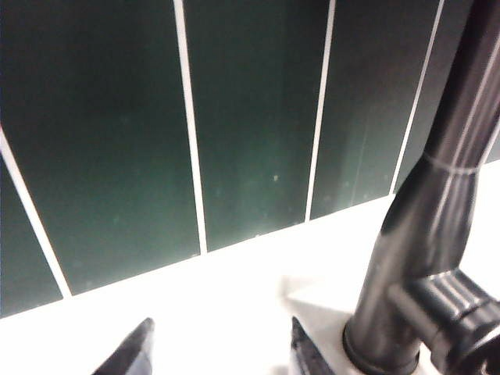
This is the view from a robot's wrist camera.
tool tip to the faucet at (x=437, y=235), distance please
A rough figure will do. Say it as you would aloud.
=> One hundred seventeen millimetres.
